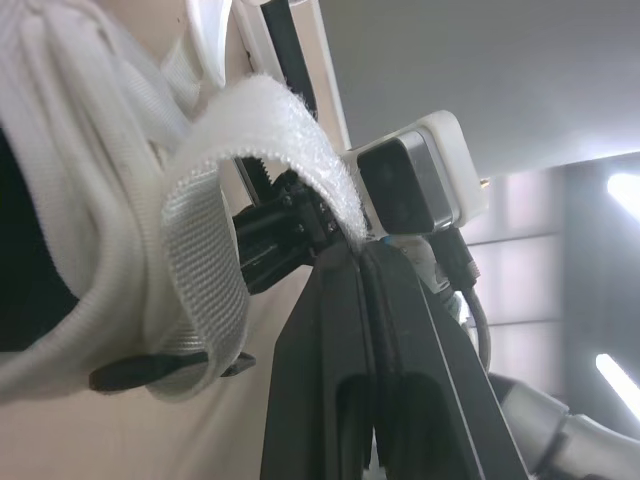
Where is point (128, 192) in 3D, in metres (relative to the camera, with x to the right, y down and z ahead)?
(-0.035, -0.008, 0.071)

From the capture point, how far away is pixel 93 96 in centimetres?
7.0

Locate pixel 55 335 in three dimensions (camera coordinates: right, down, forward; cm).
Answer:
(-4.9, 1.8, 7.2)

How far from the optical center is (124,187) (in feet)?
0.23

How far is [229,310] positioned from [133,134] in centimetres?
4.0

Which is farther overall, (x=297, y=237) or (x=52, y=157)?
(x=297, y=237)

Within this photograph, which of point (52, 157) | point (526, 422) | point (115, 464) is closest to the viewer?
point (52, 157)

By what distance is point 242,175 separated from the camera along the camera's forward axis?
0.626 feet

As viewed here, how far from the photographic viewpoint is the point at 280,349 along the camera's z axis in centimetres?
6.5

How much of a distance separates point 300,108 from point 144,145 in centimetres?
3.4

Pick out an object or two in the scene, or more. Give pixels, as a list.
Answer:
- white fuzzy strap (265, 125)

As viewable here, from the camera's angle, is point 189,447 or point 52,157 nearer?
point 52,157

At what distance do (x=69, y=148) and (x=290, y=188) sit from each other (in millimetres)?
111

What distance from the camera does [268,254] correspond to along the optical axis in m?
0.17

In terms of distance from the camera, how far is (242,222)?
0.537 ft

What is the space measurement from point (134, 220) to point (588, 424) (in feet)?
1.19

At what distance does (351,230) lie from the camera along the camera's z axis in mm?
86

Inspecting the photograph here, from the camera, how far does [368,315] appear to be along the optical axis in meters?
0.07
